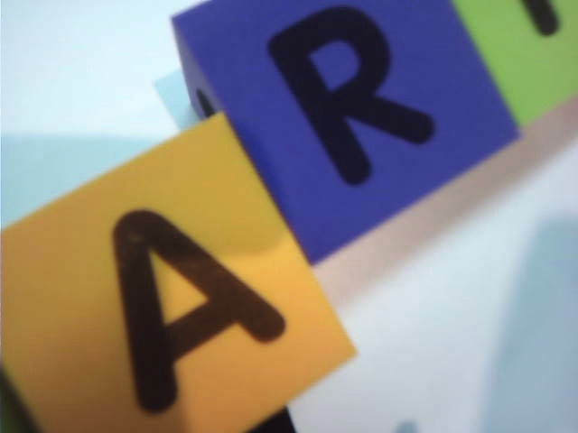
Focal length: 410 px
**Guess how far point (x=234, y=234) is from the lens. Report lengths in inches. Round it. Use a full sentence.**
The camera sees point (x=234, y=234) at a depth of 3 inches.

**Point (x=32, y=13) to point (x=131, y=271), how far? Report lengths in inches. Round it. Use a full sentence.**
The segment joining point (x=32, y=13) and point (x=131, y=271) has a length of 4 inches.

**How far is it from point (x=256, y=78) over to point (x=507, y=35)? Report lengths in inches. Round it. Use a full sentence.**
A string stretched from point (x=256, y=78) to point (x=507, y=35) would measure 2 inches.

**Assess if point (x=527, y=304) is at a larger distance from the camera than point (x=131, y=271). Answer yes or no.**
yes

**What's the distance to point (x=32, y=13) from the camera position? Report lengths in inches. Round it. Use a full sentence.**
The distance from the camera to point (x=32, y=13) comes out to 4 inches.

